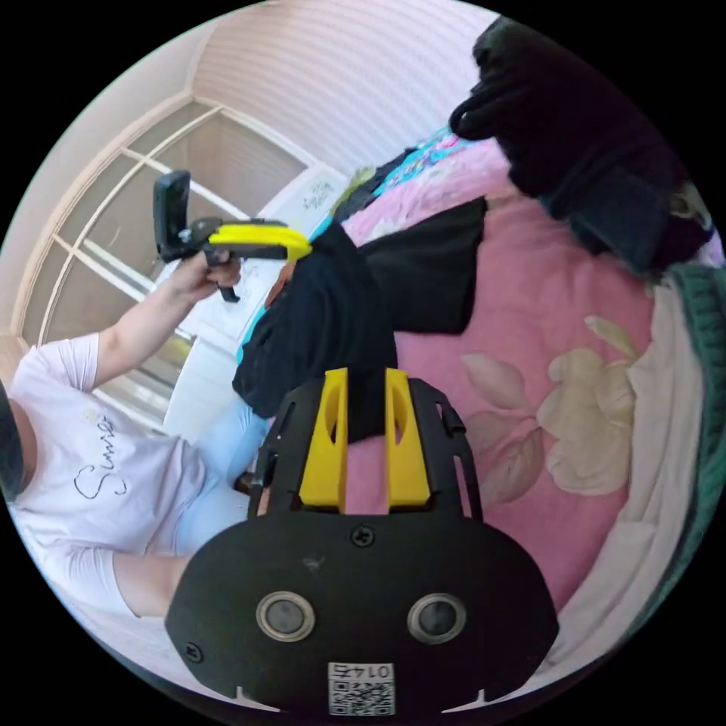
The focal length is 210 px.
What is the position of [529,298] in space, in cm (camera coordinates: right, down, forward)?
(13.1, -5.7, 13.1)

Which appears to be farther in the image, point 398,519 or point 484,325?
point 484,325

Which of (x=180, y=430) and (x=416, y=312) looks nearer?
(x=416, y=312)

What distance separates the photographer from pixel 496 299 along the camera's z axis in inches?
6.06

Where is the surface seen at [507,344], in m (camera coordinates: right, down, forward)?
(0.105, -0.019, 0.133)

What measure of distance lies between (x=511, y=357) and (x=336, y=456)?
0.436ft

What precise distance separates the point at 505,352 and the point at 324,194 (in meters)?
2.22

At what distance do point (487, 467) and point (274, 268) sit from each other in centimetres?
179.9

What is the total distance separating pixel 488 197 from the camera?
0.21m

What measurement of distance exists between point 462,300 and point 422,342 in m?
0.05

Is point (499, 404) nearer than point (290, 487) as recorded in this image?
No

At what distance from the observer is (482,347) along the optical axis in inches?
5.84

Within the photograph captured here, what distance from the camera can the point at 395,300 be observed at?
9.81 inches

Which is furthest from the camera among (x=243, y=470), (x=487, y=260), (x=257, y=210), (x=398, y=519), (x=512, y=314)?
(x=257, y=210)

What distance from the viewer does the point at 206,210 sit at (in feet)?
3.98

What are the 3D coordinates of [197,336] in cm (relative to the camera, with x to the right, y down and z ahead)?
(-123.3, -25.2, 128.6)

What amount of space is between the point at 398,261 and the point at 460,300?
0.472 feet

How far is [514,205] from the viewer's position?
0.17m

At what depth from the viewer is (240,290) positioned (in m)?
1.38

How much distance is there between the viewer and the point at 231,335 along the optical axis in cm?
140.4

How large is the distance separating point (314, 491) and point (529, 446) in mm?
119

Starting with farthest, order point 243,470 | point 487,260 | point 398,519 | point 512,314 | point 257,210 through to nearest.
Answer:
point 257,210, point 243,470, point 487,260, point 512,314, point 398,519

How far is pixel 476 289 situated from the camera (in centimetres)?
17.4
